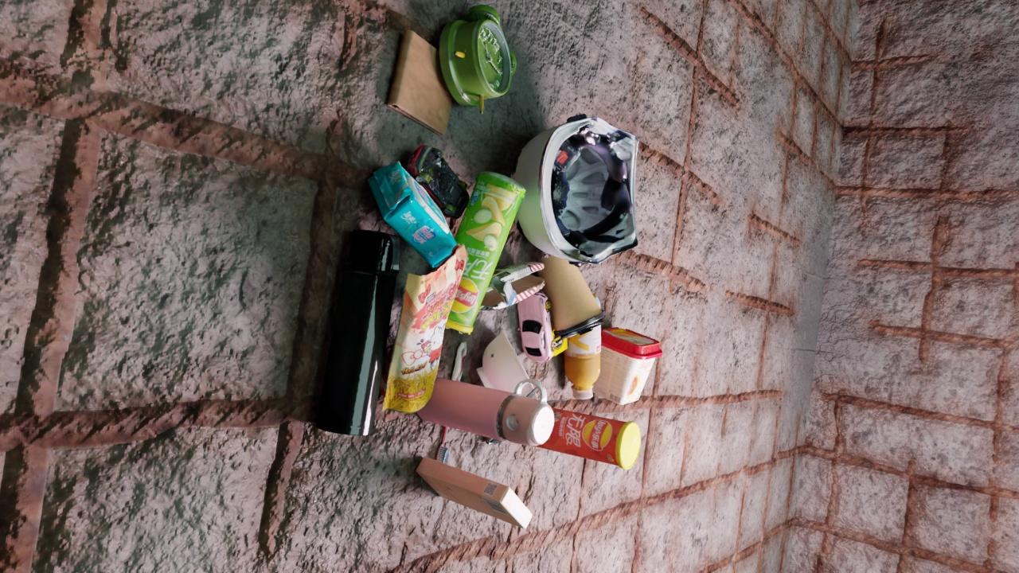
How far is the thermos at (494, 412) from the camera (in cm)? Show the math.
Opposite edges: (423, 407), (553, 430)
Actual size across the view ≈ 17.9 cm
Apparent size = sqrt((553 - 423)^2 + (430 - 407)^2) = 132 px
Focal length ≈ 730 px
Distance = focal length * actual size / apparent size = 730 * 17.9 / 132 = 99.0 cm
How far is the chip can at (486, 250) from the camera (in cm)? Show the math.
Opposite edges: (505, 176), (447, 327)
Actual size across the view ≈ 22.4 cm
Apparent size = sqrt((505 - 447)^2 + (327 - 176)^2) = 162 px
Distance = focal length * actual size / apparent size = 730 * 22.4 / 162 = 100.9 cm
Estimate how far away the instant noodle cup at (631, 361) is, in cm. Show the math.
Opposite edges: (635, 332), (613, 402)
Actual size across the view ≈ 14.2 cm
Apparent size = sqrt((635 - 613)^2 + (402 - 332)^2) = 73 px
Distance = focal length * actual size / apparent size = 730 * 14.2 / 73 = 142.0 cm
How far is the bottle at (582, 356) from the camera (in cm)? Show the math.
Opposite edges: (586, 331), (582, 399)
Actual size across the view ≈ 12.2 cm
Apparent size = sqrt((586 - 582)^2 + (399 - 331)^2) = 68 px
Distance = focal length * actual size / apparent size = 730 * 12.2 / 68 = 131.0 cm
